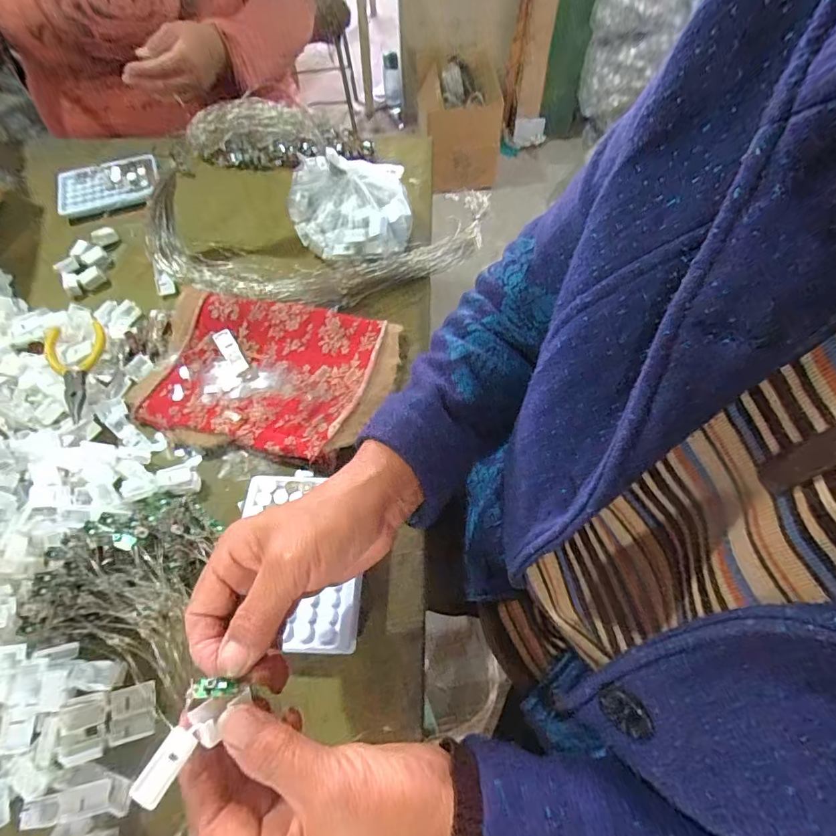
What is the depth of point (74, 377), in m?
0.446
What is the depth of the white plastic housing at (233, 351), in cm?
47.0
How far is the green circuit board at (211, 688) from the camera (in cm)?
21.8
